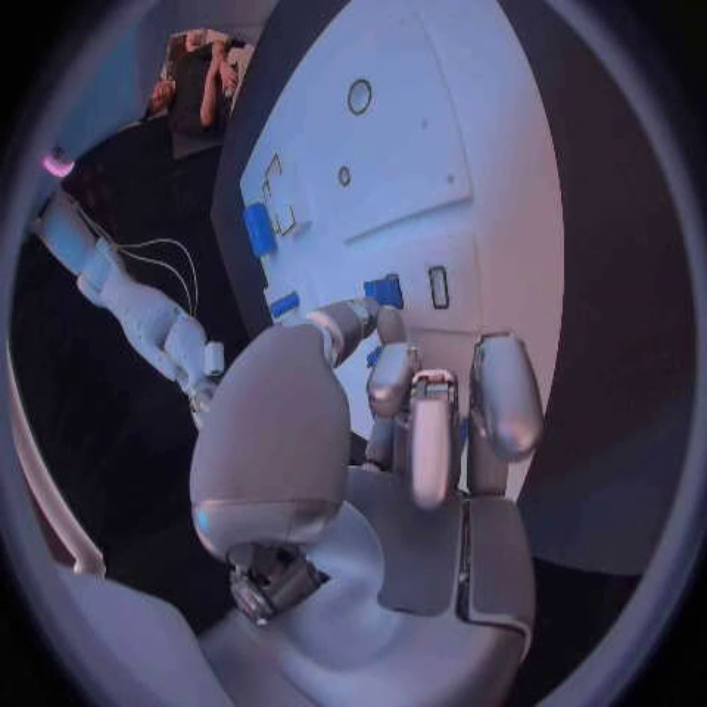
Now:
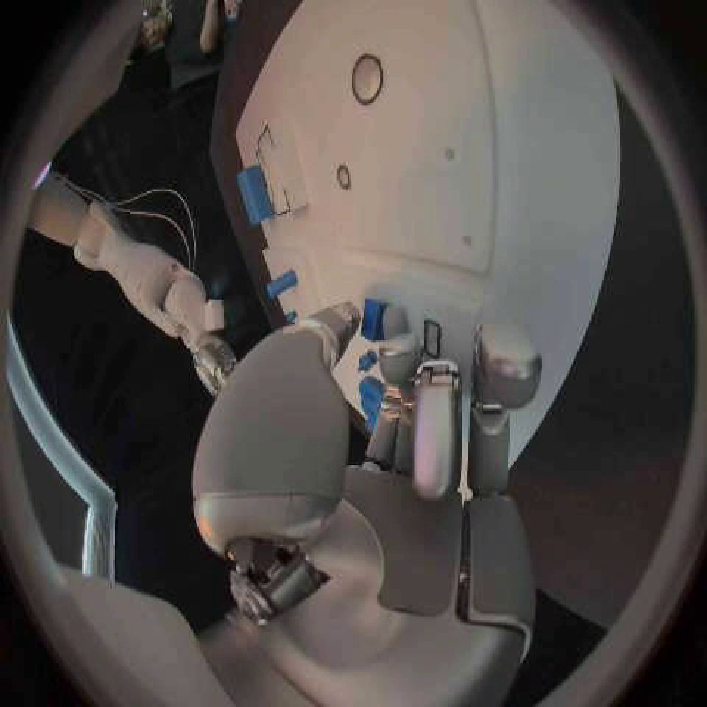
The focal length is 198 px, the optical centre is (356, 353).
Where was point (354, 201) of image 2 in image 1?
[353, 193]
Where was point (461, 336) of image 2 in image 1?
[464, 269]
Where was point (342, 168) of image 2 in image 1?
[343, 169]
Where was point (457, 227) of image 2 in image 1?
[439, 173]
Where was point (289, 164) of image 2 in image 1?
[294, 183]
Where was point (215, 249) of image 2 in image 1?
[214, 306]
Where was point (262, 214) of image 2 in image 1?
[265, 242]
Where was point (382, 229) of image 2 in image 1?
[379, 204]
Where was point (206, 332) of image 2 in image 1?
[205, 375]
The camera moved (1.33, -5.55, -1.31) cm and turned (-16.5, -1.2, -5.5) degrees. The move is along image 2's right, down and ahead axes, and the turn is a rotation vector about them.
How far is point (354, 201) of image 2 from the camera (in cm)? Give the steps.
Match in image 1: (353, 193)
Lens distortion: too large to triangulate
Depth by eye ≈ 11.4 cm
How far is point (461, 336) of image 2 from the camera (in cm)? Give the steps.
Match in image 1: (464, 269)
Lens distortion: too large to triangulate
Depth by eye ≈ 10.3 cm
